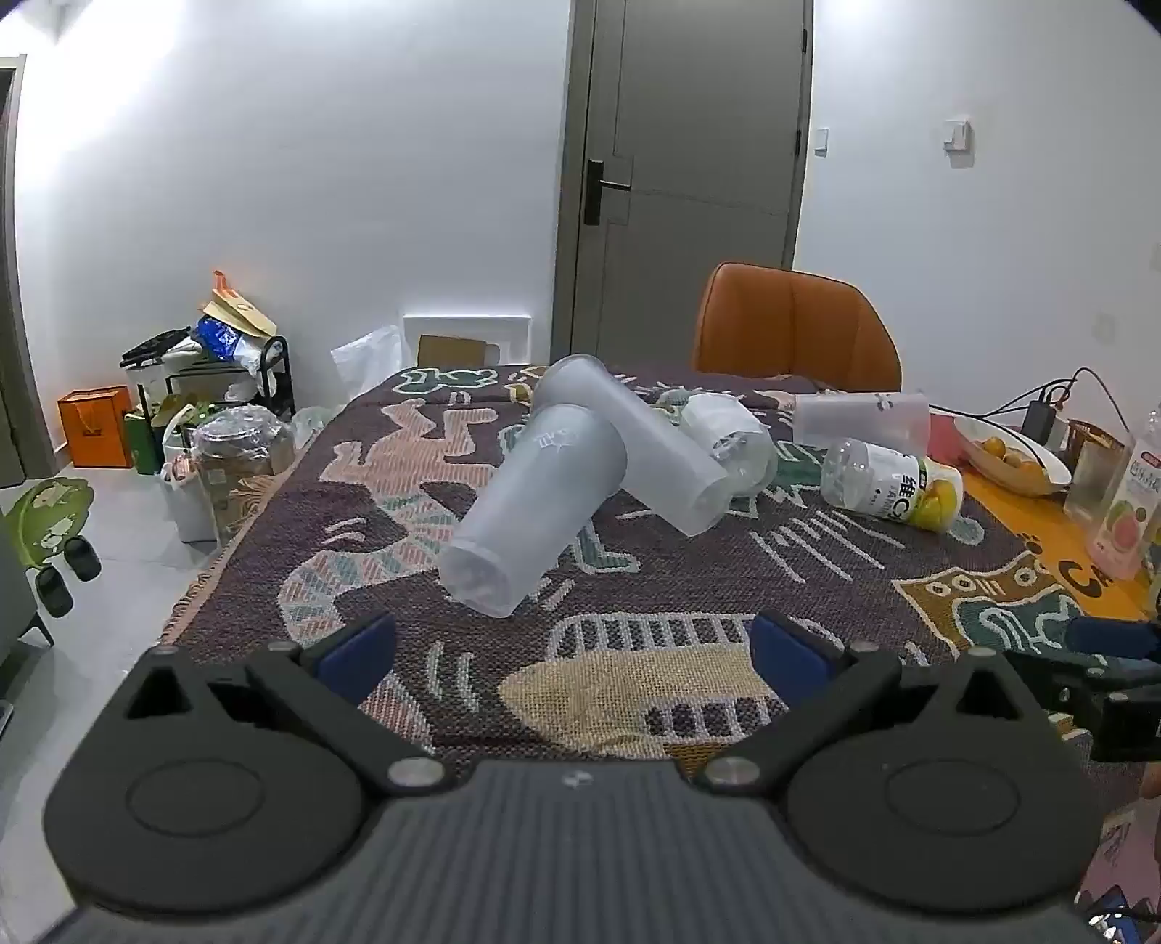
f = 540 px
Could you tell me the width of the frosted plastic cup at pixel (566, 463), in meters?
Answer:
approximately 0.063 meters
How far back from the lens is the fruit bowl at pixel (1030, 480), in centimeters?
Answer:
approximately 49.8 centimeters
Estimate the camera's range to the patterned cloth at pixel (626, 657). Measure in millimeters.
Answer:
approximately 288 millimeters
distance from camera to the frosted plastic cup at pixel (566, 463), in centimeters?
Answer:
approximately 34.9 centimeters
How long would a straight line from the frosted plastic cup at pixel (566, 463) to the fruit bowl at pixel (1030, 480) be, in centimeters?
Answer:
approximately 59.5 centimeters
